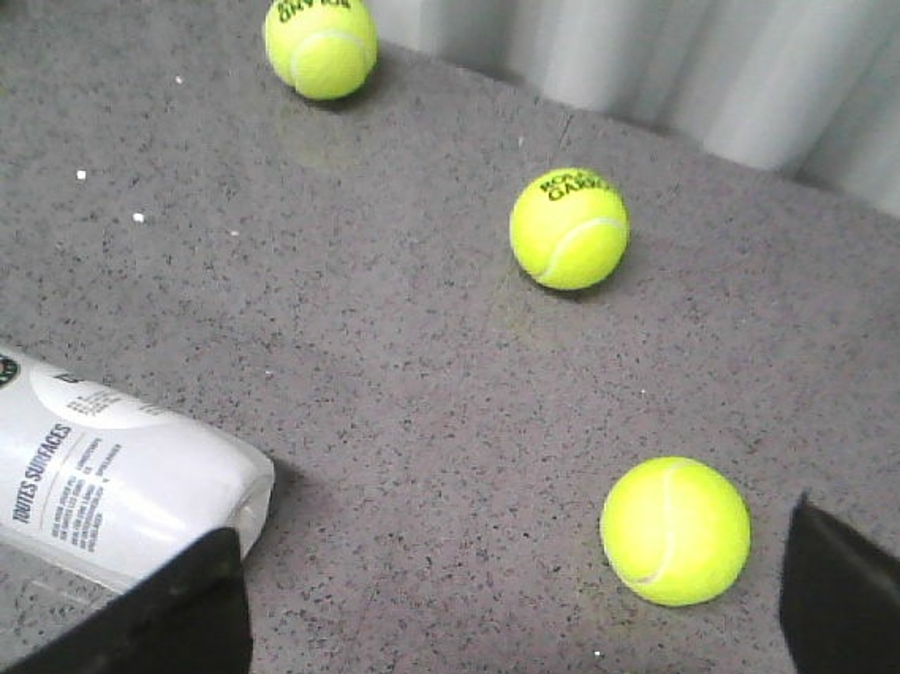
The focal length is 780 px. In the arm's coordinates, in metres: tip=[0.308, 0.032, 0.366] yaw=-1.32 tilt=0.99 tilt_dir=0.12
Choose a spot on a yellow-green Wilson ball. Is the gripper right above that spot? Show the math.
Yellow-green Wilson ball: pixel (673, 514)
Where the gripper would land: below the image
Error right in the image ≈ 0.104 m
Error up in the image ≈ 0.100 m
Image right, in the arm's axes = (cos(yaw), sin(yaw)) = (cos(-1.32), sin(-1.32)) = (0.248, -0.969)
Image up, in the arm's axes = (-sin(yaw), cos(yaw)) = (0.969, 0.248)
Move = error right · image right + error up · image up = 0.104 · (0.248, -0.969) + 0.100 · (0.969, 0.248) = (0.123, -0.076) m
Target = tip + move = (0.308, 0.032) + (0.123, -0.076) = (0.431, -0.044) m
Length of the move = √(0.123² + (-0.076)²) = 0.145 m
Lined up (within 0.02 m)? 0.145 ≥ 0.02, so no
